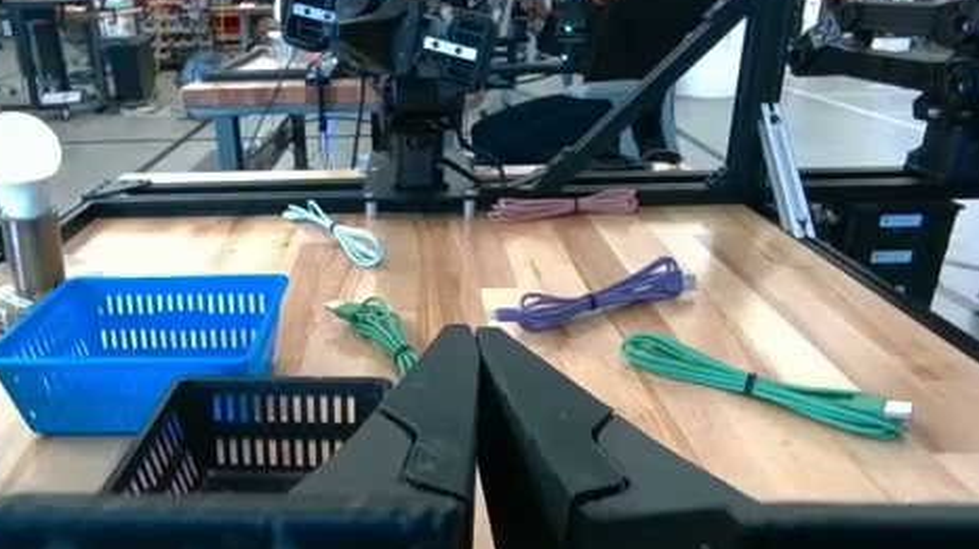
Should the gripper move up or down in the image if it needs to get closer to the black basket near (245, 434)? down
Should the gripper move right or left so that it ends up farther from the black basket near (245, 434)? right
